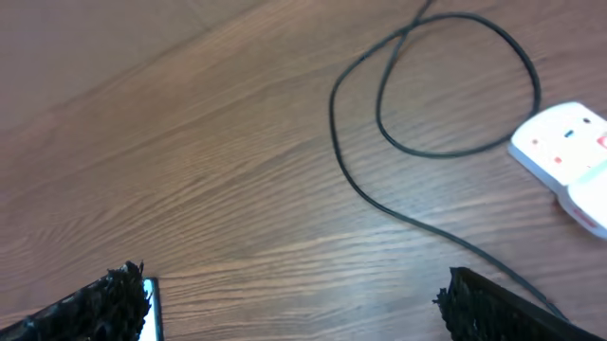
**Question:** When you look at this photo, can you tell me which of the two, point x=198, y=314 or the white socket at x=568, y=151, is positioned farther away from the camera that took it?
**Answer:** It would be point x=198, y=314.

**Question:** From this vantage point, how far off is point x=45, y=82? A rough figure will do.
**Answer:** Depth: 558 millimeters.

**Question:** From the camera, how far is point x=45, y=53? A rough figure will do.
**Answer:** It's 503 millimeters away.

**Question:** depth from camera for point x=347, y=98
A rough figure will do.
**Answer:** Maybe 376 millimeters.

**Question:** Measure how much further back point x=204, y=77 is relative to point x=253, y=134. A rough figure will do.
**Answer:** Looks like 69 millimeters.

